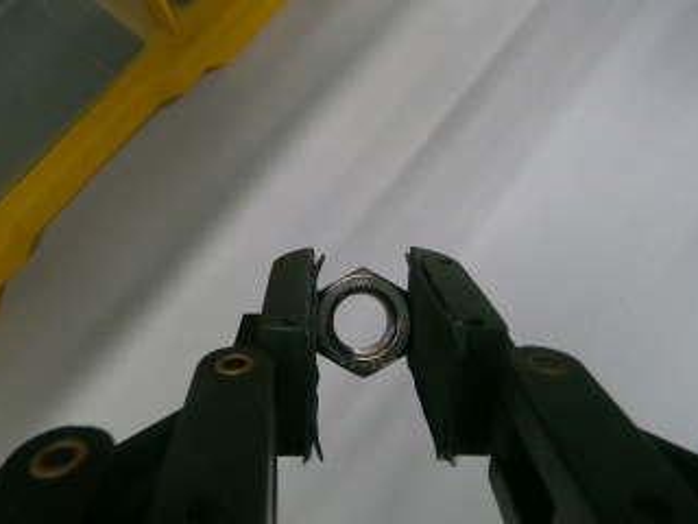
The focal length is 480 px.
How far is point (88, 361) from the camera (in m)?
0.182
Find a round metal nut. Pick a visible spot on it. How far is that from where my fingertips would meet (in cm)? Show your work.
Where the fingertips would meet: at (355, 293), depth ≈ 11.4 cm
Round metal nut: at (367, 359), depth ≈ 9.7 cm
Ahead = object depth - fingertip depth = 9.7 - 11.4 = -1.7 cm
Right of the fingertips ≈ 0.1 cm
Down from the fingertips ≈ 1.2 cm
Straight-line distance = sqrt(ahead^2 + right^2 + down^2) = sqrt((-1.7)^2 + 0.1^2 + 1.2^2) = 2.1 cm
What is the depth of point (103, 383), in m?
0.180
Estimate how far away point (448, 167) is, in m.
0.196
